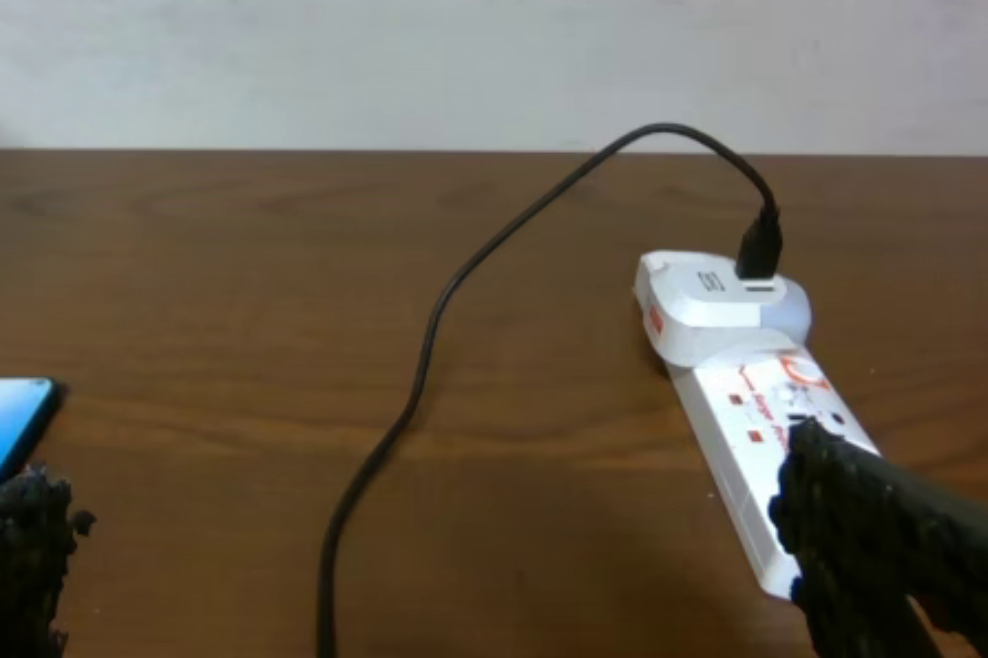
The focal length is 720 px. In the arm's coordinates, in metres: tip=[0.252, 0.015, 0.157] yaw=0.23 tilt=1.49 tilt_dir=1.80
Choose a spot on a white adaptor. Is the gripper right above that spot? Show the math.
White adaptor: pixel (726, 323)
Spot straight below the gripper: below the image
Error right in the image ≈ 0.151 m
Error up in the image ≈ 0.204 m
Image right, in the arm's axes = (cos(yaw), sin(yaw)) = (cos(0.23), sin(0.23)) = (0.974, 0.228)
Image up, in the arm's axes = (-sin(yaw), cos(yaw)) = (-0.228, 0.974)
Move = error right × image right + error up × image up = 0.151 × (0.974, 0.228) + 0.204 × (-0.228, 0.974) = (0.101, 0.233) m
Target = tip + move = (0.252, 0.015) + (0.101, 0.233) = (0.353, 0.248) m
Length of the move = √(0.101² + 0.233²) = 0.254 m
Lined up (within 0.02 m)? 0.254 ≥ 0.02, so no
